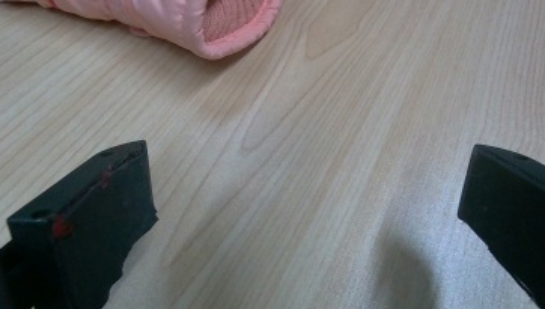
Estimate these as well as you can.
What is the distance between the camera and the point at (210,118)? 13.7 centimeters
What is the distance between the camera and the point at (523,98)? 14.1 centimeters
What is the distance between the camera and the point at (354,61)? 15.4 centimeters
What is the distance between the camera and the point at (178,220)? 11.4 centimeters
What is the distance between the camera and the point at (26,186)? 12.2 centimeters
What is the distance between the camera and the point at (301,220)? 11.4 centimeters
